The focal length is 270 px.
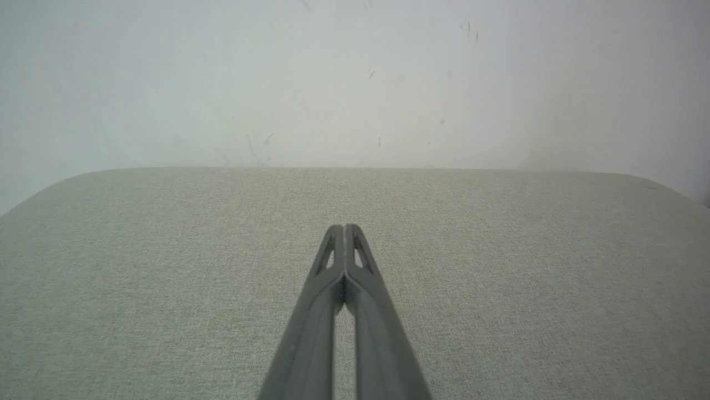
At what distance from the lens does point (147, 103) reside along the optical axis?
498mm

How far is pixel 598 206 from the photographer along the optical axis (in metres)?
0.36

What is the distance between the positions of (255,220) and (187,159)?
1.234ft

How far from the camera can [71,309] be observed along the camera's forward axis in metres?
0.20

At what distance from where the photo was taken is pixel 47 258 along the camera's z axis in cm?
24.3

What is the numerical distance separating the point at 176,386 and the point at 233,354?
3.5cm

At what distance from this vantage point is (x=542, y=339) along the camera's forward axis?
195mm

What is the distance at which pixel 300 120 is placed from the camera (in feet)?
1.76

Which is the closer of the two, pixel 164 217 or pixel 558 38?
pixel 164 217

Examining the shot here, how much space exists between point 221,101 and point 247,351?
46.4 centimetres

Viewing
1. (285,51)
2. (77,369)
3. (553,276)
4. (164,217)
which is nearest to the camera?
(77,369)

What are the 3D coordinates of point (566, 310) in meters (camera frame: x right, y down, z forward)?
(0.173, 0.094, 0.215)

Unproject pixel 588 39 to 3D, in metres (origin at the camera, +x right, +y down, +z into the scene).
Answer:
(0.441, -0.290, 0.484)

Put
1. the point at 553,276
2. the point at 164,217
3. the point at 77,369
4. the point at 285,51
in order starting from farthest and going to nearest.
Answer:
1. the point at 285,51
2. the point at 164,217
3. the point at 553,276
4. the point at 77,369

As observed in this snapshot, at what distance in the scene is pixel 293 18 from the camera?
440mm

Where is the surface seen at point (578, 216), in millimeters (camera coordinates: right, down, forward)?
(281, 28, 332)

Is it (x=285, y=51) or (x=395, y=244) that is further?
(x=285, y=51)

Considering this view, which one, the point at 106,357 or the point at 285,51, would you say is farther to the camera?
the point at 285,51

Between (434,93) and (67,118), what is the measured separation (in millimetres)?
706

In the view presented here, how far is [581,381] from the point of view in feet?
0.57

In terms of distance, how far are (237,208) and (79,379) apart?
19.0 cm

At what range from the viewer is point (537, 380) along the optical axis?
173 mm

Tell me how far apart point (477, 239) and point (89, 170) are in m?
0.75
